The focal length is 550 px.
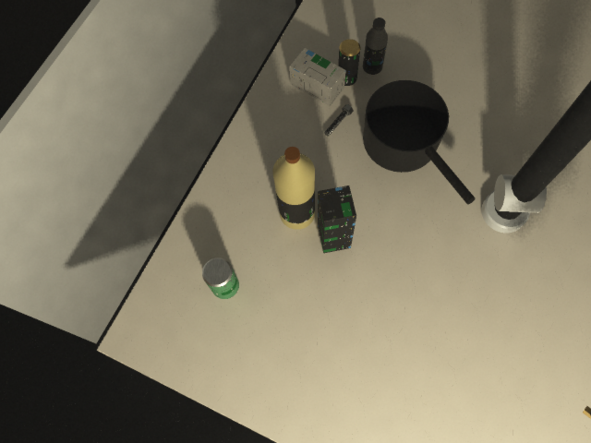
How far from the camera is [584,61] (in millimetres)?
1501

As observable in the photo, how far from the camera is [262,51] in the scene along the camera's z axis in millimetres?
2386

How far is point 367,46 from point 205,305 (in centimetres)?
76.8

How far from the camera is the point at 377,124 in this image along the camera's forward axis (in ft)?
4.753

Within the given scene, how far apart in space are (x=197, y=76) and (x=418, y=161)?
3.020ft

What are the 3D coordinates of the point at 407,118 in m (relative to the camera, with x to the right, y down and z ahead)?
(0.295, -0.271, 1.452)

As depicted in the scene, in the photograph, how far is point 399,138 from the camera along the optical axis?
143.1cm

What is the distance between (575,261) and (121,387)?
1.521 m

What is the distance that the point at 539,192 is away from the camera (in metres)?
1.168

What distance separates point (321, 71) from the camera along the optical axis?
1.423 m

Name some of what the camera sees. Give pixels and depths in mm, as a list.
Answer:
- bottle [375, 47]: 1405 mm
- can [349, 60]: 1392 mm
- box [317, 77]: 1417 mm
- bolt [339, 119]: 1440 mm

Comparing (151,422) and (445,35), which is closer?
(445,35)

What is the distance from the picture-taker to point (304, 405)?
3.958ft

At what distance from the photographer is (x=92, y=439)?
6.242ft

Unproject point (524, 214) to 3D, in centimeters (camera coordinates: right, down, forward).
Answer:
(54.4, -1.7, 131.0)

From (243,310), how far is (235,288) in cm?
5.7
